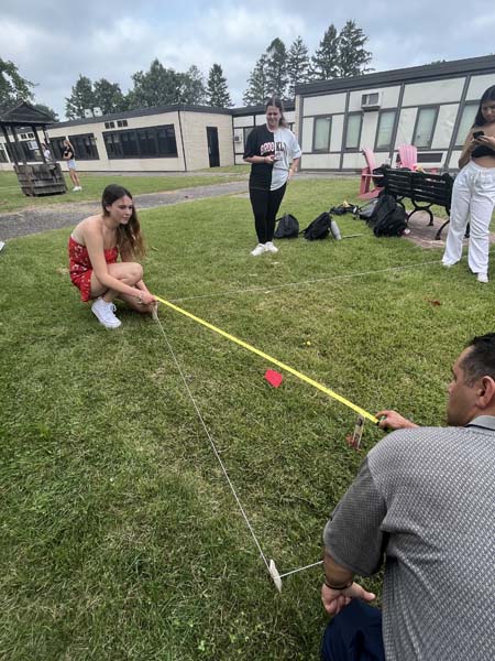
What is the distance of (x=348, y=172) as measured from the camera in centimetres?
1530

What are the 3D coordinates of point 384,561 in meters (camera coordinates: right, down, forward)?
(0.33, 0.56, 0.84)

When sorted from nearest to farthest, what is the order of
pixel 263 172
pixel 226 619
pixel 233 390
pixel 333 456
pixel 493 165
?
pixel 226 619 < pixel 333 456 < pixel 233 390 < pixel 493 165 < pixel 263 172

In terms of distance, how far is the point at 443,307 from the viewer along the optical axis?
3043mm

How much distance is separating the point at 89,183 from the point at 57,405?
53.4ft

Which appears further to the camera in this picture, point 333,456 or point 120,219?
point 120,219

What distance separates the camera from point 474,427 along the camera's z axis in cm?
70

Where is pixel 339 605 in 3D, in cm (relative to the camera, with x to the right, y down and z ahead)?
(29, 86, 109)

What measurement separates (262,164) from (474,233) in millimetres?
2480

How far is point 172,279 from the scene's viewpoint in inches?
159

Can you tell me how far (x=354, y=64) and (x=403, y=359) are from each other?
54588mm

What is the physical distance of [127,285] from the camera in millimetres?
2840

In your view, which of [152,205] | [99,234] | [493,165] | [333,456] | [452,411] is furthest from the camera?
[152,205]

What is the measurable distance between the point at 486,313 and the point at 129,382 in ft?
9.38

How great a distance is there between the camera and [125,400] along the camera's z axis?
2.17m

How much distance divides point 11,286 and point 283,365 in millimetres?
3385

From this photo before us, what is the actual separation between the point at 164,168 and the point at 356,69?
37194mm

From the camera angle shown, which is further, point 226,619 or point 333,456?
point 333,456

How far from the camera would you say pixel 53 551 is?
4.50 feet

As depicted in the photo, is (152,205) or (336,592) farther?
(152,205)

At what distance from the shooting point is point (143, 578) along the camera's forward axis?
1.29 m

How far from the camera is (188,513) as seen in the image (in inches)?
59.2

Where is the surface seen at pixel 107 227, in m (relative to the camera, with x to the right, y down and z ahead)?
(-1.12, -0.82, 2.78)
